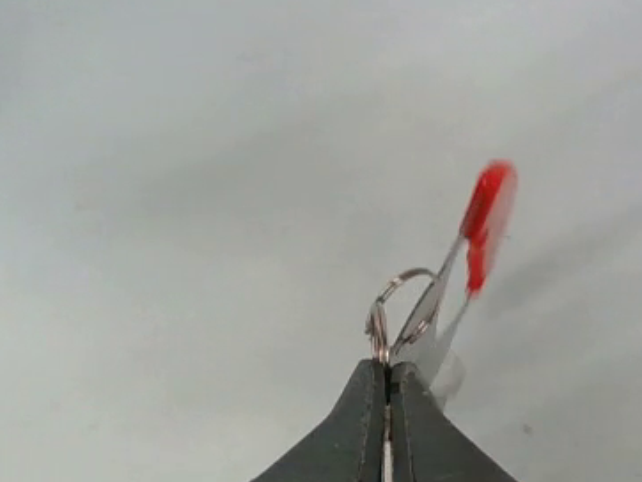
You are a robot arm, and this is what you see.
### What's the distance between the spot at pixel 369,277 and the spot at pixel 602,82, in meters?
0.170

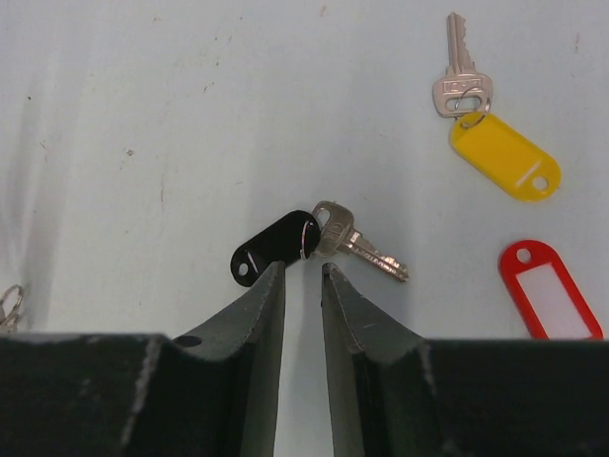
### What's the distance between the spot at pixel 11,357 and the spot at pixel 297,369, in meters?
0.149

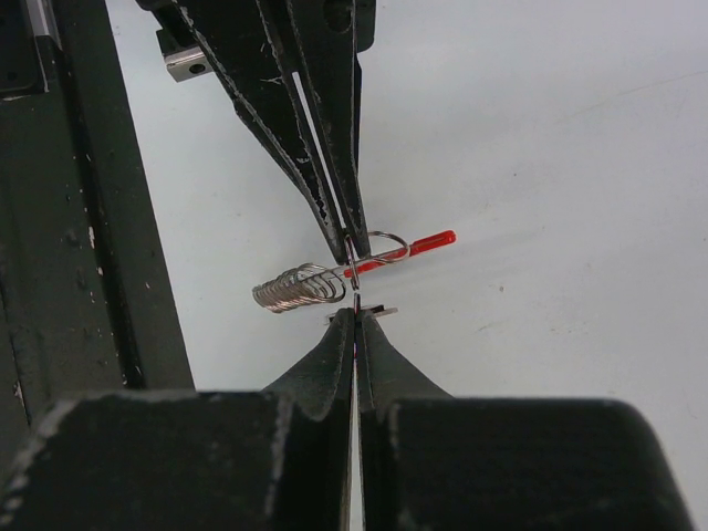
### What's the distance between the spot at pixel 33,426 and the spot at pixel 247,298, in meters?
0.156

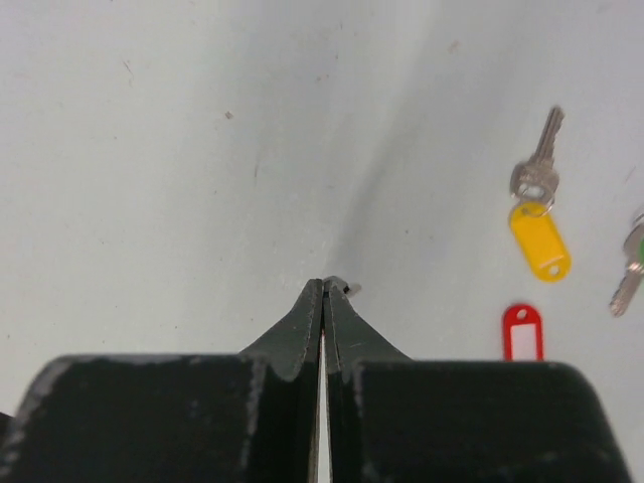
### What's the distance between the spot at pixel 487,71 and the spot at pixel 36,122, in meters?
0.274

